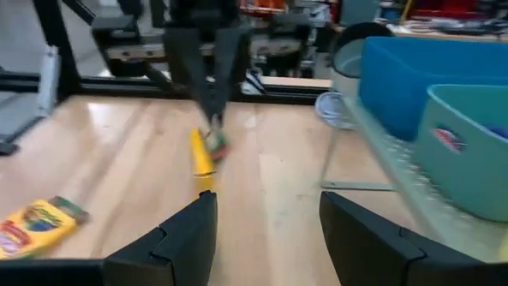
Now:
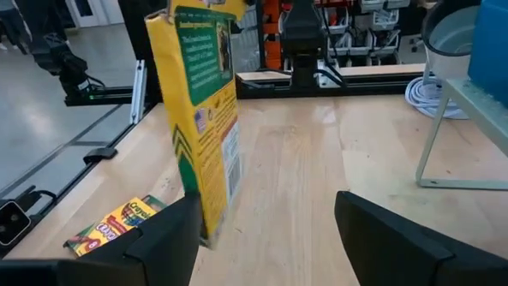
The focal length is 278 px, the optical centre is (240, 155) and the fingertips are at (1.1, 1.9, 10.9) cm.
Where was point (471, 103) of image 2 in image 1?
[358, 118]
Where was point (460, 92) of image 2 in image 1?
[351, 109]
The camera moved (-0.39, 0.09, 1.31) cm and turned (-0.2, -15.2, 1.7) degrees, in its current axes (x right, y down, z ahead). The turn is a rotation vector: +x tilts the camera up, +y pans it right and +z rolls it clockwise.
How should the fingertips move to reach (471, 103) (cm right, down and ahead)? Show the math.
In image 1: (358, 118)
Lens distortion: small, but there's too little parallax to triangulate reliably
Depth by eye: about 24.2 cm
Right of the camera: about 20.4 cm
Down from the camera: about -4.6 cm
Offset = (right, down, depth) - fingertips = (20.4, -4.6, 24.2) - (1.1, 1.9, 10.9) = (19.3, -6.5, 13.3) cm
Between the fingers? no
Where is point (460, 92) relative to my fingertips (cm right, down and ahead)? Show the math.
In image 1: (351, 109)
Lens distortion: small, but there's too little parallax to triangulate reliably
Depth by eye: about 26.1 cm
Right of the camera: about 20.9 cm
Down from the camera: about -6.0 cm
Offset = (right, down, depth) - fingertips = (20.9, -6.0, 26.1) - (1.1, 1.9, 10.9) = (19.8, -7.9, 15.2) cm
Between the fingers? no
